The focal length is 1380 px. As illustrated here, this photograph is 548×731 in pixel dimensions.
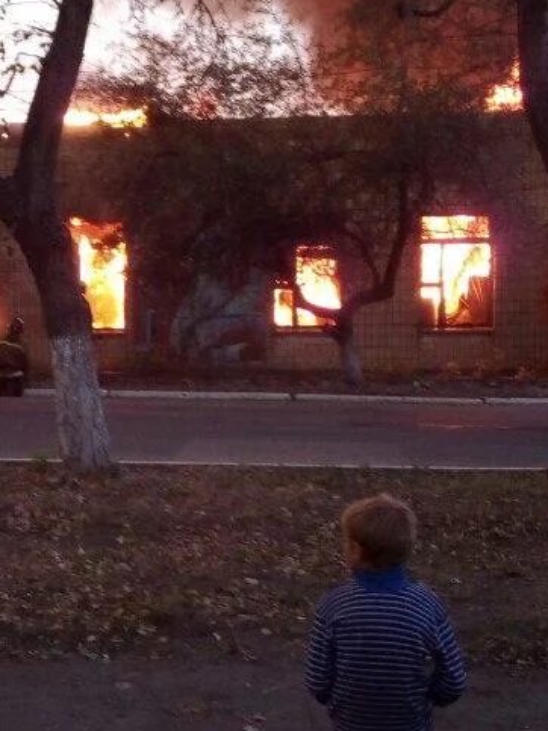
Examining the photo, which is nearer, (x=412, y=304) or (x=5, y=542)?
(x=5, y=542)

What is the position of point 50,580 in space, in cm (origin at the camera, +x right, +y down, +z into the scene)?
(-129, 125, 793)

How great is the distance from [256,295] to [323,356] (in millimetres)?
1917

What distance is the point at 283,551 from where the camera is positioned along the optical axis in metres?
8.85

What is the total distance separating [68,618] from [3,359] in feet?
47.3

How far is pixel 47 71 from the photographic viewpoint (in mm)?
10815

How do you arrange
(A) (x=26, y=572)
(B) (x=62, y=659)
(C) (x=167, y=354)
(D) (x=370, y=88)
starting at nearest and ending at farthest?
(B) (x=62, y=659) → (A) (x=26, y=572) → (D) (x=370, y=88) → (C) (x=167, y=354)

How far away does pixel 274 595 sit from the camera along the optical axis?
794 centimetres

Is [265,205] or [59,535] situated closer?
[59,535]

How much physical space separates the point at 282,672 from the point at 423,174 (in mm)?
14996

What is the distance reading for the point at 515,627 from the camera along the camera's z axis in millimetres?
7437

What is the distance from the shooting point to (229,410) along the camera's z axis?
19.3 m

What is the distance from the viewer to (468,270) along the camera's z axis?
25914 millimetres

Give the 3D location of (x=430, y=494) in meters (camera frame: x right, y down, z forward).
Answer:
(1.15, 0.95, 10.35)

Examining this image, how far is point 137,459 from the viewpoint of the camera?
13.8m

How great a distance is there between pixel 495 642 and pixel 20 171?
569 centimetres

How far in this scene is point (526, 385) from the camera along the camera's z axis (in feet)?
77.2

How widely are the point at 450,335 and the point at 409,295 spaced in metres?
1.08

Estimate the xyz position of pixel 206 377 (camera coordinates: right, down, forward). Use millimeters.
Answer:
(-1175, 212, 24019)

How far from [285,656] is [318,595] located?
1002 millimetres

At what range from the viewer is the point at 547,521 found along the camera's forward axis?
9.54 meters

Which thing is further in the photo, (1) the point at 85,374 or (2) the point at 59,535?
(1) the point at 85,374

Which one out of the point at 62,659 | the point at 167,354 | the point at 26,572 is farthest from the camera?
the point at 167,354
